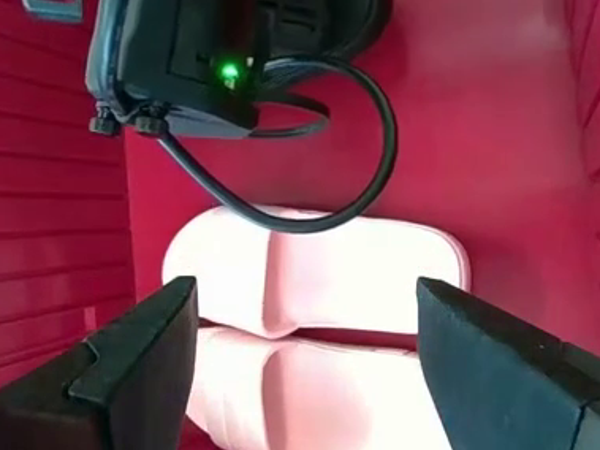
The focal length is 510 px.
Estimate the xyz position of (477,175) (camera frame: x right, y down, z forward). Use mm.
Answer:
(104, -30, 309)

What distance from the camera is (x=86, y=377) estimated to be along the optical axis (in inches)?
2.45

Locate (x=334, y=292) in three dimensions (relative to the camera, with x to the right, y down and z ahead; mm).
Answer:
(21, 41, 318)

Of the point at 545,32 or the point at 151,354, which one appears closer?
the point at 151,354

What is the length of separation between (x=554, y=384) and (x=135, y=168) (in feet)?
1.263

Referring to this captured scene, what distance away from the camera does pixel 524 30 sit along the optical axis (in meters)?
0.296

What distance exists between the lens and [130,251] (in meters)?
0.410

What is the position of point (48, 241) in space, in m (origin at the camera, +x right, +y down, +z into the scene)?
(-0.181, 0.012, 0.357)

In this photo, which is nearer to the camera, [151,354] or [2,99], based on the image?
[151,354]

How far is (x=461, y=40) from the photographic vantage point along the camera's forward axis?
31.0 cm

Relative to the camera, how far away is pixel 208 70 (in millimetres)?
185

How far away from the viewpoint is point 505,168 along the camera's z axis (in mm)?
303

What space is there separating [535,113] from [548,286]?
9.7cm

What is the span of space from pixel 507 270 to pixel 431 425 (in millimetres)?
99

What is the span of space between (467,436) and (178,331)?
5.1 centimetres

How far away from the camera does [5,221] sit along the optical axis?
1.092 ft

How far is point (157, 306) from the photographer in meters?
0.087

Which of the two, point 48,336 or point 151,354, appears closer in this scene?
point 151,354

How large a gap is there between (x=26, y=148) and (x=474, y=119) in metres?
0.295

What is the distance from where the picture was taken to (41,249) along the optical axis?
353 millimetres

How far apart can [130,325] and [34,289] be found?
0.316 metres
